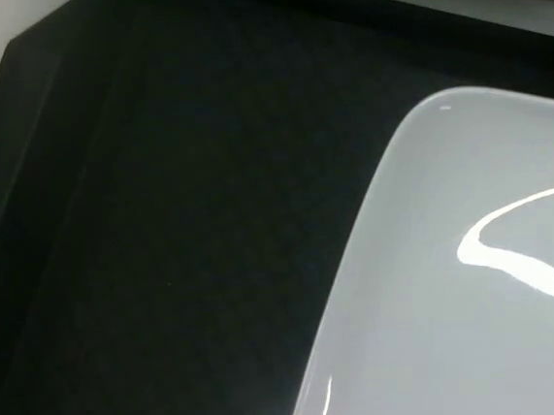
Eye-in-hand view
* **true distance the point at (400, 395) to the point at (5, 21) (inches):** 10
* **the point at (5, 21) depth (from camera) (inches):** 17
* **the point at (540, 94) distance from lens (inches):** 15
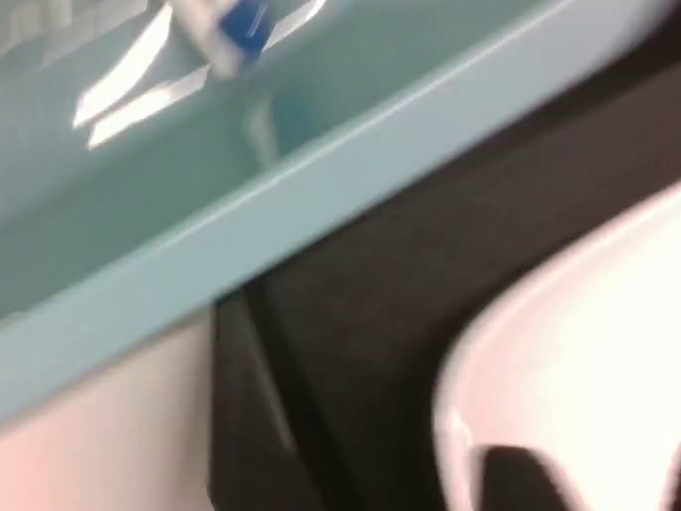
* **true distance the point at (19, 148) to the point at (597, 137) (inches):** 6
* **the point at (19, 148) depth (from camera) (inches):** 9
* **the point at (597, 137) distance from lens (inches):** 10
